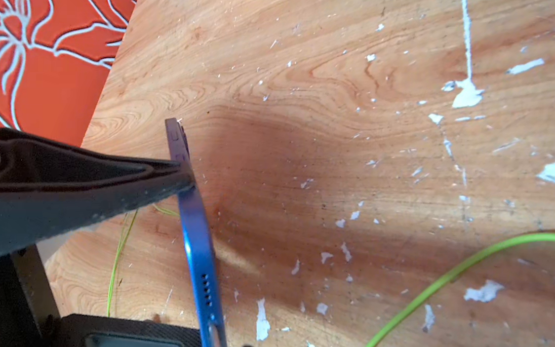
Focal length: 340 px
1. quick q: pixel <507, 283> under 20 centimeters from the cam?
yes
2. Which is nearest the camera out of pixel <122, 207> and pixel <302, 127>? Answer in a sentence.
That's pixel <122, 207>.
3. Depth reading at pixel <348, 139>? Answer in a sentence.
I'd estimate 19.1 centimeters.
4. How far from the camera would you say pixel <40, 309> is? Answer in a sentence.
Pixel <40, 309> sits about 13.9 centimeters away.
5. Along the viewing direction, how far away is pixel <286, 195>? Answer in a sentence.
That's 20.4 centimeters.
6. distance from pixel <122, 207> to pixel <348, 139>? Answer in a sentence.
I'd say 12.8 centimeters.
